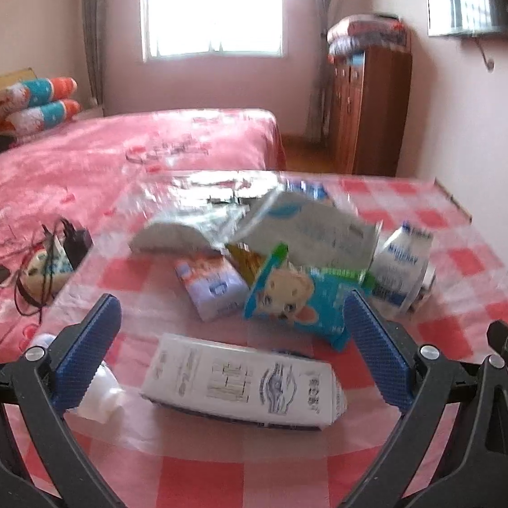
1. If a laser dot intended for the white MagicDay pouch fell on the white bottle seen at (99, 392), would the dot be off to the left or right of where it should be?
left
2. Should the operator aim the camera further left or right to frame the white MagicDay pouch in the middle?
right
